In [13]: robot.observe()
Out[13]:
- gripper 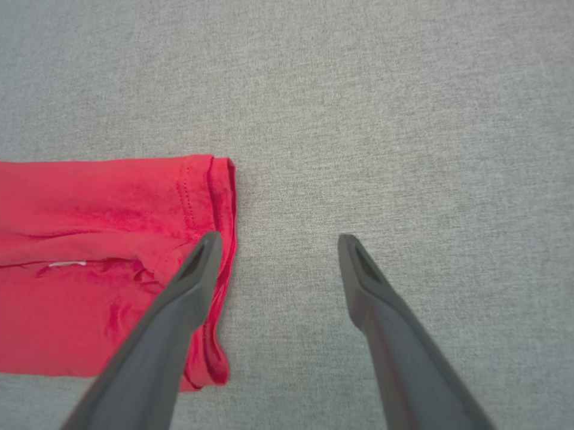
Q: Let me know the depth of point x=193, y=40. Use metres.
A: 0.199
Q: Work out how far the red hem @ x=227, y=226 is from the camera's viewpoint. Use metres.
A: 0.161
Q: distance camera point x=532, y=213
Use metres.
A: 0.150
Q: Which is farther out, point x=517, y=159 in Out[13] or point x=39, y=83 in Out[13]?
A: point x=39, y=83 in Out[13]
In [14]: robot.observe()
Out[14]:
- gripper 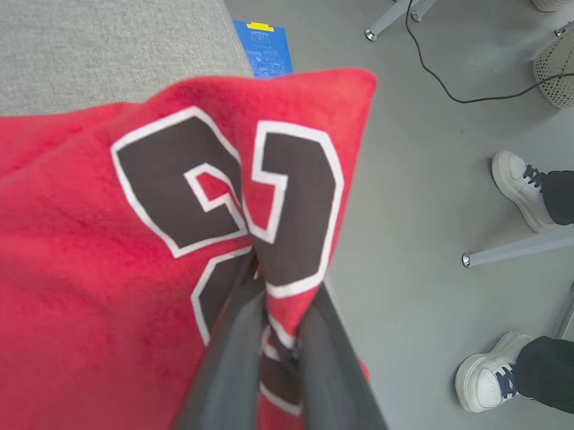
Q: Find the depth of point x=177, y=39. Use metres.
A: 0.200
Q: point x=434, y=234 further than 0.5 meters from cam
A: Yes
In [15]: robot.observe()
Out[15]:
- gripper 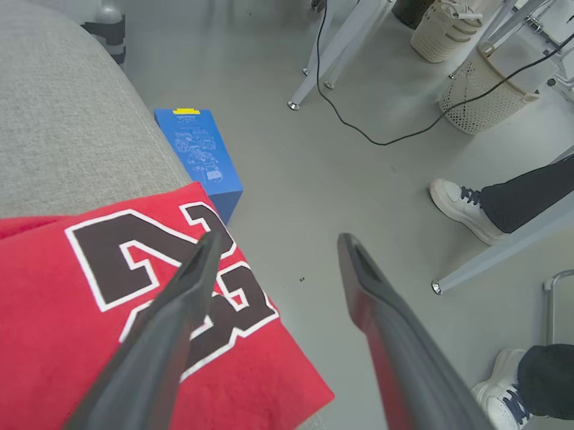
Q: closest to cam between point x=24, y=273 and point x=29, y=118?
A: point x=24, y=273
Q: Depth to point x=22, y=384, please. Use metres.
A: 0.113
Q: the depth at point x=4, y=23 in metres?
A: 0.232
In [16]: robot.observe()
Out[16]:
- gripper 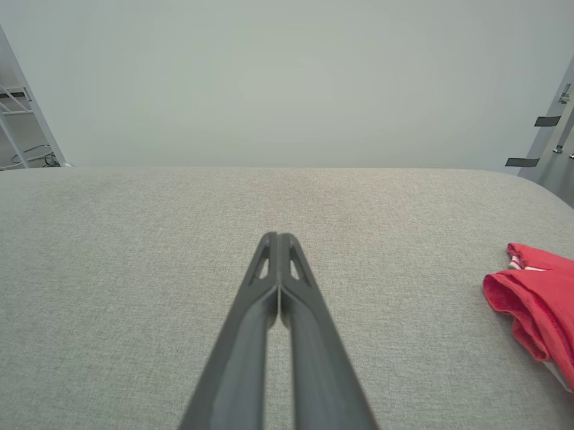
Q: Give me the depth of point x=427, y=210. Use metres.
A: 0.384
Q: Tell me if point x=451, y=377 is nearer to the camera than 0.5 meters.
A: Yes
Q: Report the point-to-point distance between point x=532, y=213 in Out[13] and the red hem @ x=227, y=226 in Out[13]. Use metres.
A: 0.155
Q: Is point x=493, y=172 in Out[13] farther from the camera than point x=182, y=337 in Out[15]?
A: Yes
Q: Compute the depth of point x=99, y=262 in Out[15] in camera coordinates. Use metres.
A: 0.151
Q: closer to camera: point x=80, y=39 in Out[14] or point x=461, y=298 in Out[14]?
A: point x=80, y=39 in Out[14]
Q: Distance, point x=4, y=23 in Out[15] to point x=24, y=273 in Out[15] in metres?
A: 0.256
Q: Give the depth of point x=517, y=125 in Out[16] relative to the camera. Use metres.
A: 0.619
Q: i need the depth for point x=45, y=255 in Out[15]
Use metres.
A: 0.142
